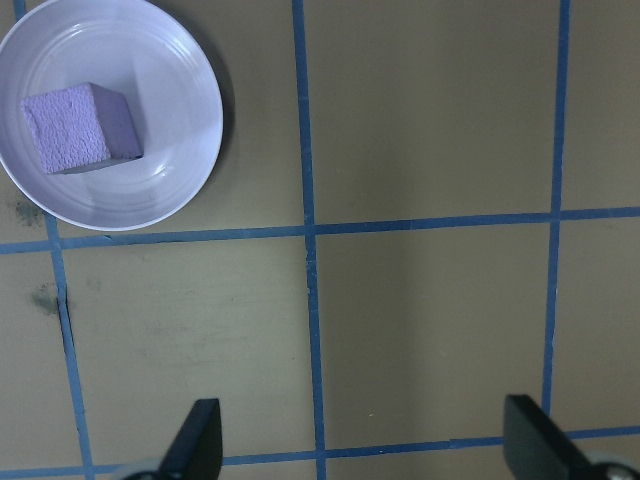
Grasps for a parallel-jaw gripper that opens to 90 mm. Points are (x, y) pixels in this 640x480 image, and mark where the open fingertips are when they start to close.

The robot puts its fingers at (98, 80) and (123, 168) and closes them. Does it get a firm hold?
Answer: Yes

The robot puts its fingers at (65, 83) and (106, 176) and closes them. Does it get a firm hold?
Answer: Yes

